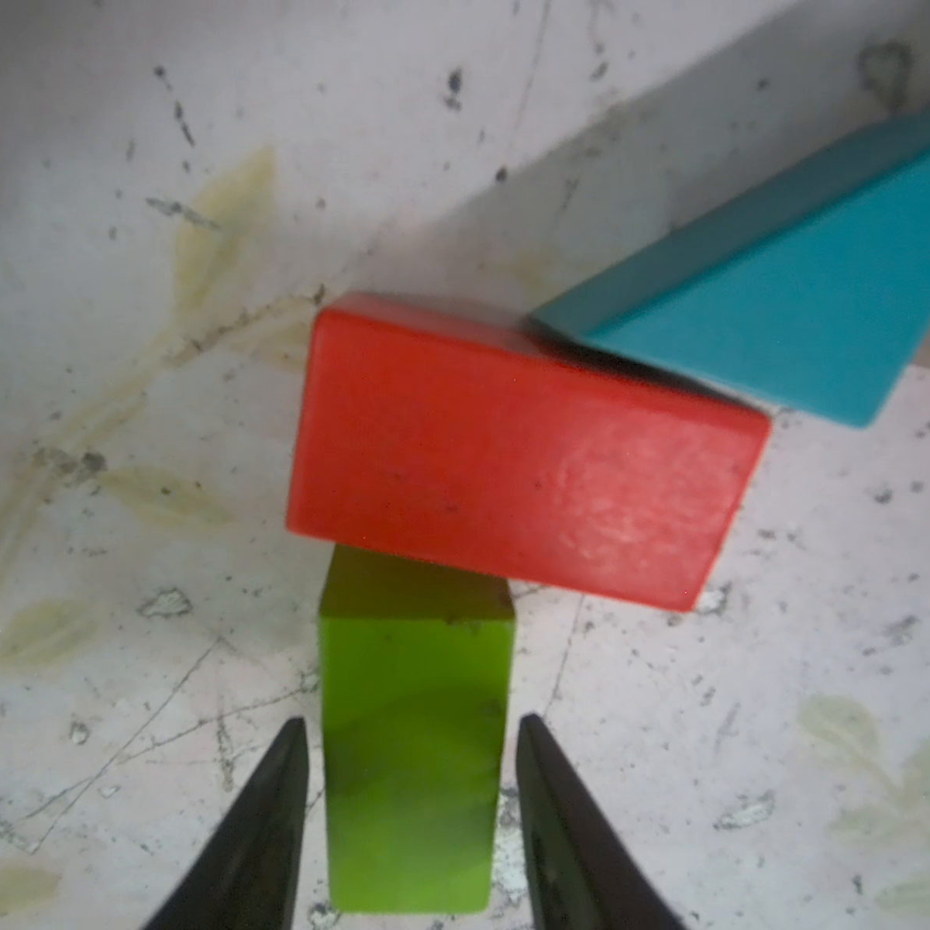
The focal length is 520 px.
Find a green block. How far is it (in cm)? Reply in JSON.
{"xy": [416, 621], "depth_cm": 7.6}
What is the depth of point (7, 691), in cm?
11.5
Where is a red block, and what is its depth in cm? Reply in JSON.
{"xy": [483, 456], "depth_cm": 6.7}
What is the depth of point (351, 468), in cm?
6.7
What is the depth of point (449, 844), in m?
0.089
